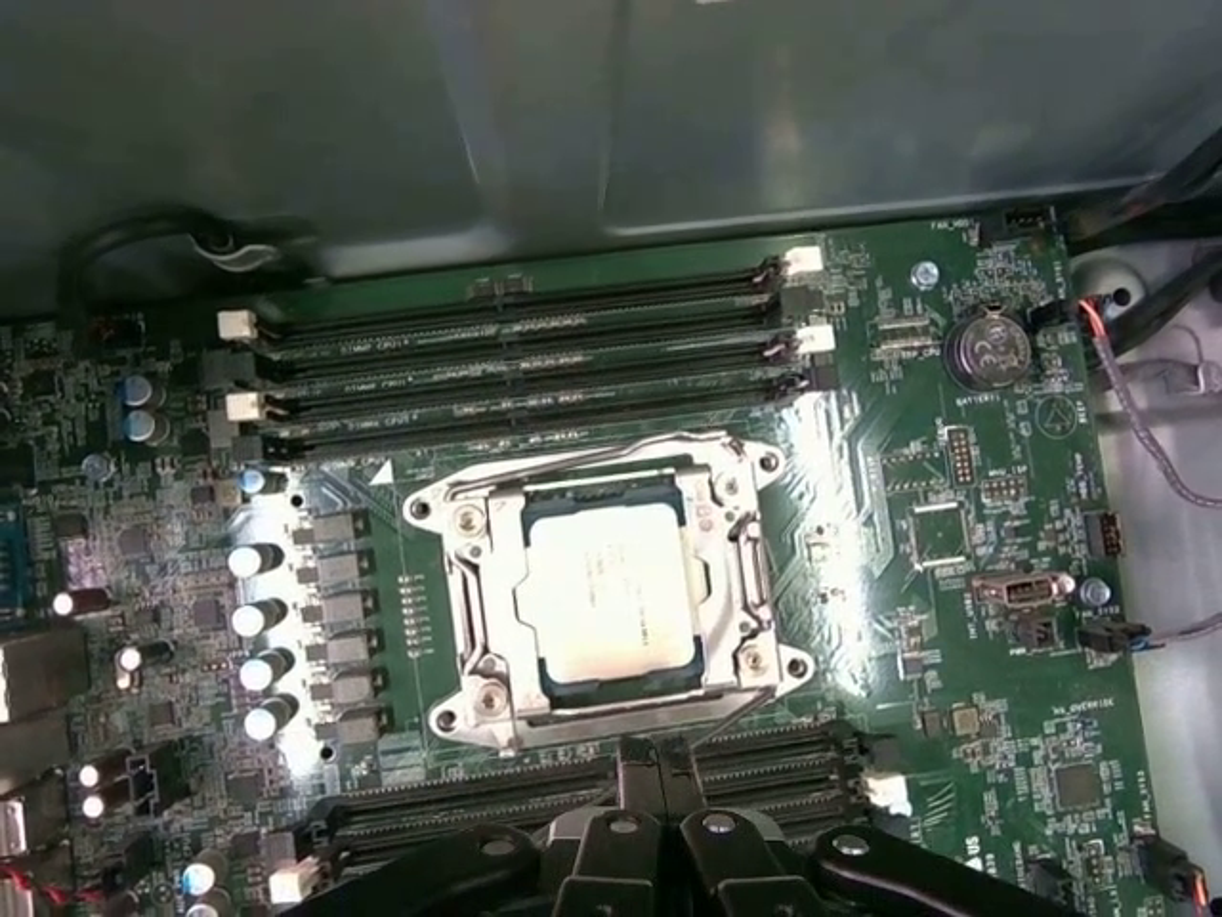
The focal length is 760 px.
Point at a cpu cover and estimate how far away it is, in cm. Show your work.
Position in the image: (737, 575)
Edges: (451, 613), (768, 568)
Apparent size = sqrt((768 - 451)**2 + (613 - 568)**2) = 320 px
Actual size ~ 8.4 cm
Depth = focal length * actual size / apparent size = 760 * 8.4 / 320 = 19.9 cm
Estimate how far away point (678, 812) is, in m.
0.122
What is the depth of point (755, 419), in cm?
20.6
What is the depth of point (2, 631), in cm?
18.8
